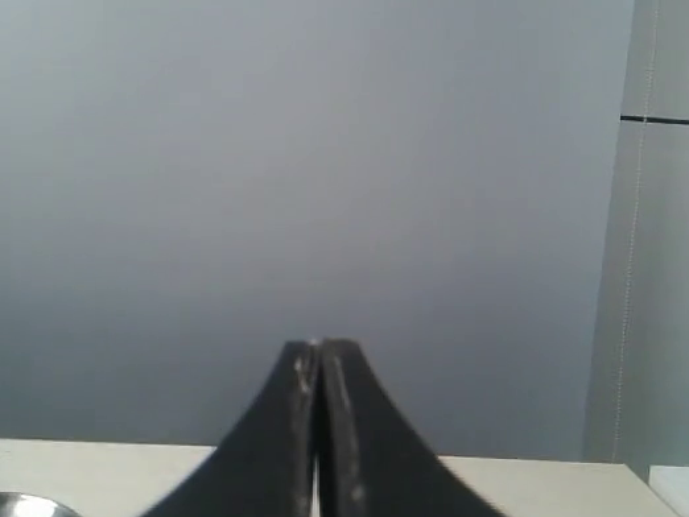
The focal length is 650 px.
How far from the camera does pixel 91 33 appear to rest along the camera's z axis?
2.710 feet

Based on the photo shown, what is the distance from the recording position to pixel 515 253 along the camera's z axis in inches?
38.09

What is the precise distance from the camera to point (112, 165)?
34.19 inches

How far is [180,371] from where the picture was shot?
3.105 feet

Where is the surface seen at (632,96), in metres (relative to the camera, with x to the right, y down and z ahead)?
(0.419, -0.236, 0.952)

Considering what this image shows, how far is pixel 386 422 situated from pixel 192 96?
834mm

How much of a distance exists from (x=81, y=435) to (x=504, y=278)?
25.71 inches

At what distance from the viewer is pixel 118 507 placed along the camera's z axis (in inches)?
23.03

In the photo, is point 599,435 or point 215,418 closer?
point 215,418

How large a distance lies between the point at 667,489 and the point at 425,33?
611 mm

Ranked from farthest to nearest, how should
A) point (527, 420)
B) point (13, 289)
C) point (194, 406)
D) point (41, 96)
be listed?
point (527, 420), point (194, 406), point (13, 289), point (41, 96)

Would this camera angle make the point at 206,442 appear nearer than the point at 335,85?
No

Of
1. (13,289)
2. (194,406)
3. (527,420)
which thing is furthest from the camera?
(527,420)

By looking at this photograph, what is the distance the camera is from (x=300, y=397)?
0.309 feet

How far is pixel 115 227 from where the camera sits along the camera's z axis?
890mm

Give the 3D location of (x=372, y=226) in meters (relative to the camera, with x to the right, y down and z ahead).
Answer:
(0.041, -0.047, 0.932)

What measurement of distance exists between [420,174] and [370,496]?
872mm

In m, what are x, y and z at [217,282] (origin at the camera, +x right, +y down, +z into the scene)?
(-0.181, 0.035, 0.924)

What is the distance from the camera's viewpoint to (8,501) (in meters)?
0.553

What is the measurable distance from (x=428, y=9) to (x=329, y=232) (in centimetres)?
33.7

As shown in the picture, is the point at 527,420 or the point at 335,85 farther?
the point at 527,420

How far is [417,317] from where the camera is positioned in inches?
38.19

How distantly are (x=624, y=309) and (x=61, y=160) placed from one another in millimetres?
841
